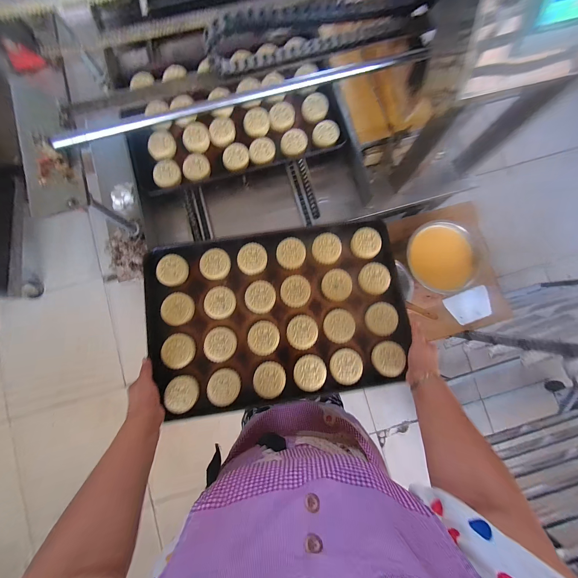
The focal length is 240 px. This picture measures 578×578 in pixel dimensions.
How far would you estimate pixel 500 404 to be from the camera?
1349 millimetres

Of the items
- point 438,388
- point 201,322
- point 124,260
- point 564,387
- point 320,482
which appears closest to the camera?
point 320,482

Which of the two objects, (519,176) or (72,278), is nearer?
(72,278)

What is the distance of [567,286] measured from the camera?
3.813 feet

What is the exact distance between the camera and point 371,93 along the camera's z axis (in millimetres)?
671

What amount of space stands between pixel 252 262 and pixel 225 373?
26.2cm

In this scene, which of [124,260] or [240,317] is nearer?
[240,317]

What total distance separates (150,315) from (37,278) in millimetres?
1298

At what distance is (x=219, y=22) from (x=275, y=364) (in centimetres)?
65.4

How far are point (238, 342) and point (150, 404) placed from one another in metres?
0.21

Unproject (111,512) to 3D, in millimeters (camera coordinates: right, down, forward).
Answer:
(-244, 307, 334)

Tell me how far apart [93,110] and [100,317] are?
1561mm

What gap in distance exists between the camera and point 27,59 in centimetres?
50.8

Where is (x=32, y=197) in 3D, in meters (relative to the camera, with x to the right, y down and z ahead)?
(-0.518, -0.185, 0.493)

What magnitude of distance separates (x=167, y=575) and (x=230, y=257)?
0.52 meters

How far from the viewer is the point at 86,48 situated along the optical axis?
0.69 metres

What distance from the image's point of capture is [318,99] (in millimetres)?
709

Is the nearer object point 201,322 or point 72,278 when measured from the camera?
point 201,322

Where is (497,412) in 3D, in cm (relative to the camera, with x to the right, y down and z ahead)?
(115.4, 68.3, 134.6)

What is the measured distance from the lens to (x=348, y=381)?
1.787 ft

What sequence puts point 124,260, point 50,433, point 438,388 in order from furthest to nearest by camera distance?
point 50,433 → point 124,260 → point 438,388

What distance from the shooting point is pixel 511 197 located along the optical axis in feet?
5.73

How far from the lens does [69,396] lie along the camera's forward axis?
1652 millimetres
